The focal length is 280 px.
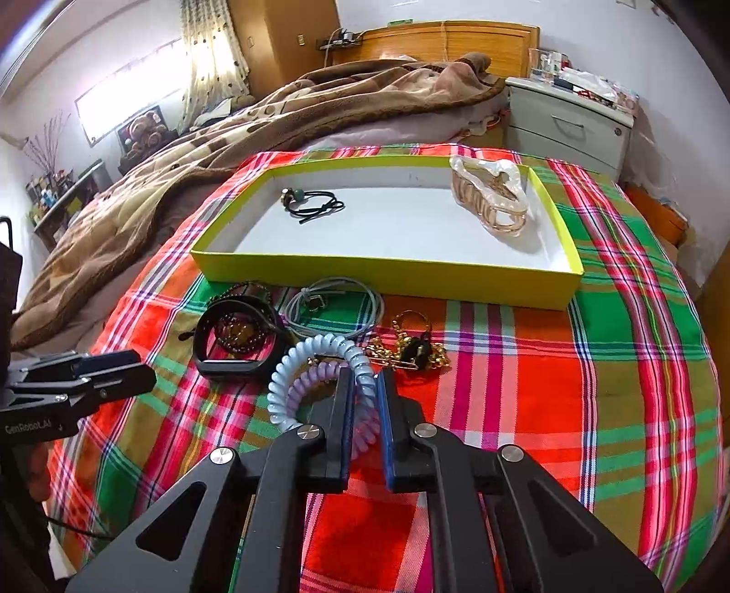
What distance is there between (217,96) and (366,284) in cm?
269.0

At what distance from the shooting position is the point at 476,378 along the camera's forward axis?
135mm

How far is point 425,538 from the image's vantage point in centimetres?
8.9

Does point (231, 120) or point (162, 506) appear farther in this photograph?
point (231, 120)

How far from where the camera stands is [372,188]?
0.267 m

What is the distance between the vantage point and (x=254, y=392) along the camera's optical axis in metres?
0.148

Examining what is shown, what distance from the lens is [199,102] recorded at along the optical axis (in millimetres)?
1586

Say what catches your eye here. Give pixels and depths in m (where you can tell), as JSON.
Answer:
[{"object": "black hair tie", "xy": [314, 203]}, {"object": "grey cord", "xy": [335, 304]}, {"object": "brown blanket", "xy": [255, 128]}, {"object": "gold chain", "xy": [413, 349]}, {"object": "black bracelet", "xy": [237, 340]}, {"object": "yellow-green tray", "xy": [388, 269], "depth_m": 0.156}]

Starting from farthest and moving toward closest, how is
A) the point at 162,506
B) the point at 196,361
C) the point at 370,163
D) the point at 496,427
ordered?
the point at 370,163, the point at 196,361, the point at 496,427, the point at 162,506

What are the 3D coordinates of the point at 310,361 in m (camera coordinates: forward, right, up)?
(0.142, -0.027, -0.029)

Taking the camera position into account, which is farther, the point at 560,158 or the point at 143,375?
the point at 560,158

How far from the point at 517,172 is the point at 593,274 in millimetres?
102

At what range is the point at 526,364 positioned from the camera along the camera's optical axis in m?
0.134

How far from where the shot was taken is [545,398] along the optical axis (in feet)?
0.391

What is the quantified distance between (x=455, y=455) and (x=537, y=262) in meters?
0.166

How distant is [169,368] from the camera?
0.166 meters

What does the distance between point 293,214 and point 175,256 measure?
144mm

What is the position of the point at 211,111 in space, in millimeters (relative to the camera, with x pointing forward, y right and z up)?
(1654, -1255, 1609)
